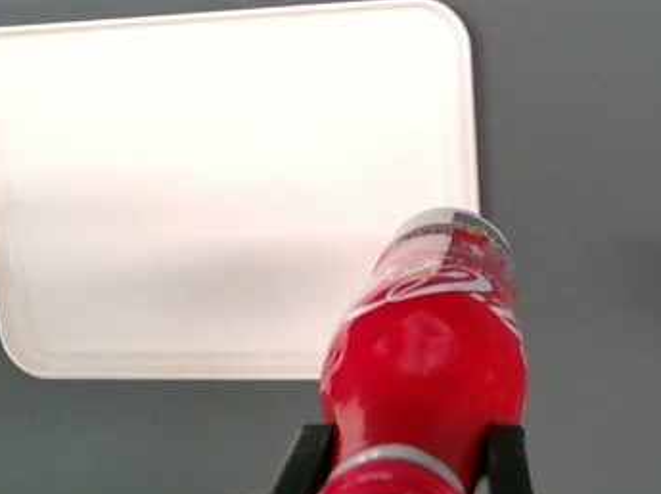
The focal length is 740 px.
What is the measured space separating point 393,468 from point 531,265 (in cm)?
40.0

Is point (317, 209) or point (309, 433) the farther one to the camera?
point (317, 209)

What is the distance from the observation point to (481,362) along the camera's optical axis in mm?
173

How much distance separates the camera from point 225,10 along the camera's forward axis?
51.8 centimetres

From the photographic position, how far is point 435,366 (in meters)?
0.167

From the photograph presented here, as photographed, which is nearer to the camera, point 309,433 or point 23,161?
point 309,433

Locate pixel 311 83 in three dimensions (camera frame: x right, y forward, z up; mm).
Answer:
(-12, 513, 114)

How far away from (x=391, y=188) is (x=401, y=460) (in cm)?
39.4

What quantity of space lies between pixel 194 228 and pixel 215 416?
0.151m

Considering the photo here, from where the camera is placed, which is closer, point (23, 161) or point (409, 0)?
point (409, 0)

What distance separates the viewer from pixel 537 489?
550 millimetres

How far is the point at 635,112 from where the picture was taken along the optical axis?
0.464m

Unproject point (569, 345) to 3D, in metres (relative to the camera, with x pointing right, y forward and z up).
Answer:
(0.172, 0.515, -0.071)

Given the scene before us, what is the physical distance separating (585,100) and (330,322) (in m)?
0.243

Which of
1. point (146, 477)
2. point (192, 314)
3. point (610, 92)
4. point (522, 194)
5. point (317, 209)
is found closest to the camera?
point (610, 92)

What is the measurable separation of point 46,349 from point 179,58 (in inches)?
10.11

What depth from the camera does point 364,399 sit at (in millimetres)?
163

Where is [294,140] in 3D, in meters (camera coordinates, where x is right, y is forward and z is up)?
(-0.024, 0.527, 0.075)

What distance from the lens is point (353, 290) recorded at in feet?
1.788

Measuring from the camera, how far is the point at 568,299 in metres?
0.508

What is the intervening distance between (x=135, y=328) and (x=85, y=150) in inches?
5.48

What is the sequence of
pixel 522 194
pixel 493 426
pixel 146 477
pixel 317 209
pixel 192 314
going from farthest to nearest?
1. pixel 146 477
2. pixel 192 314
3. pixel 317 209
4. pixel 522 194
5. pixel 493 426

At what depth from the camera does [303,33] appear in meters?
0.506
